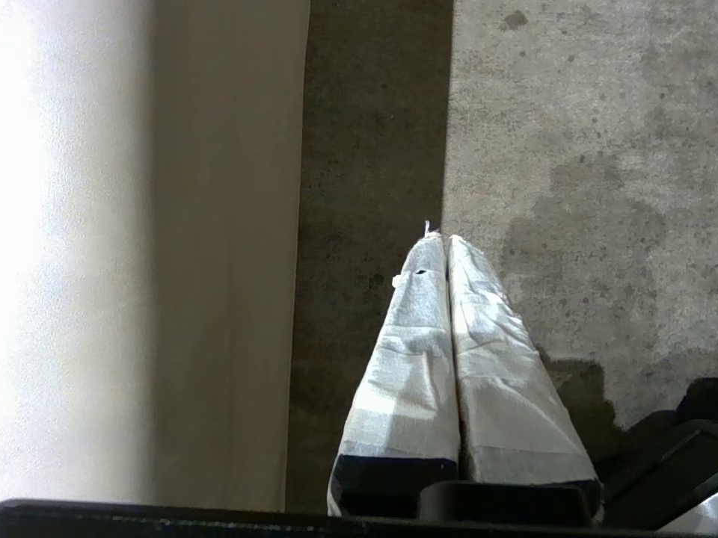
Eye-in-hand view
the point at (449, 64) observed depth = 54.5 cm
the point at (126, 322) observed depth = 15.6 cm
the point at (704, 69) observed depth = 51.1 cm
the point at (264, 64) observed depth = 26.8 cm
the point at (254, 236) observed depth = 26.5 cm
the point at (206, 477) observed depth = 21.3 cm
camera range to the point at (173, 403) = 18.0 cm
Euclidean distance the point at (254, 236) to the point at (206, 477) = 11.9 cm
